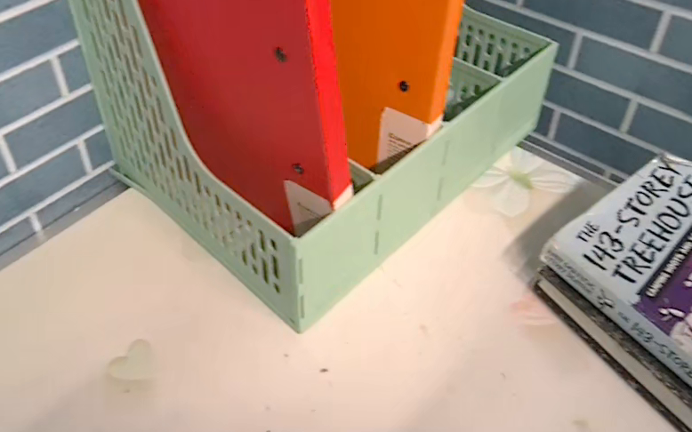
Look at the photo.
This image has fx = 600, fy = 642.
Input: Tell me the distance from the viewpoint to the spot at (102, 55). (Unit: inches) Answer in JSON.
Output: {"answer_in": 17.6}
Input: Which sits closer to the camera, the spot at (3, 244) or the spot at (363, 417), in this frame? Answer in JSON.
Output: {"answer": "spot at (363, 417)"}
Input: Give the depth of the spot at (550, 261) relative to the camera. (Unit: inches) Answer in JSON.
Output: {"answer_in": 17.9}
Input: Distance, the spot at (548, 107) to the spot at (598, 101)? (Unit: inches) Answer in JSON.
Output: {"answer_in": 2.0}
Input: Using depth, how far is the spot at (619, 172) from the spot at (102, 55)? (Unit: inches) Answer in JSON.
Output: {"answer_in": 19.1}
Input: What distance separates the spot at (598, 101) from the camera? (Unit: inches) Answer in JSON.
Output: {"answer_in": 22.7}
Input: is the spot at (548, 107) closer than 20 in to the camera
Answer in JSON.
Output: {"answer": false}
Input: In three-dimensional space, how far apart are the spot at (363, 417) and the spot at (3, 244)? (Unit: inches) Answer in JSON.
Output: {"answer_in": 13.4}
